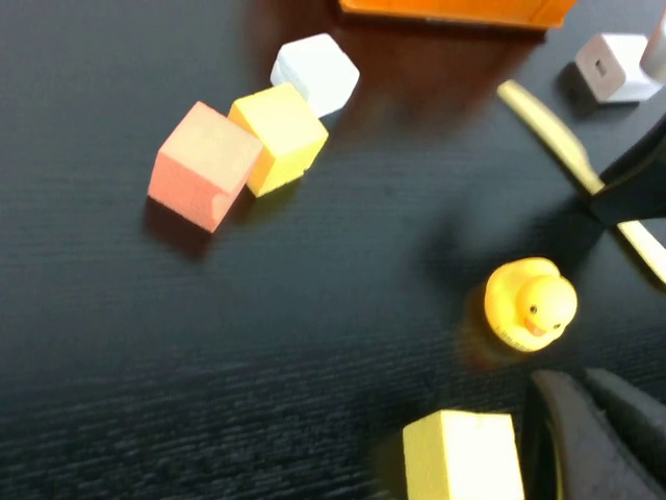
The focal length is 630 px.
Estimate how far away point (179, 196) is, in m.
0.30
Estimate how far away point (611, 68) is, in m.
0.49
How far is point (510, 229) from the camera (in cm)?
39.7
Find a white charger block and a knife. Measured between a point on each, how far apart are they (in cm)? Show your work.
White charger block: at (614, 65), depth: about 48.3 cm
Knife: at (546, 129), depth: about 46.0 cm
Offset across the image: about 8.0 cm
Depth offset = 48.3 - 46.0 = 2.3 cm
Straight-line distance = sqrt(offset across the image^2 + depth offset^2) = sqrt(8.0^2 + 2.3^2) = 8.3 cm
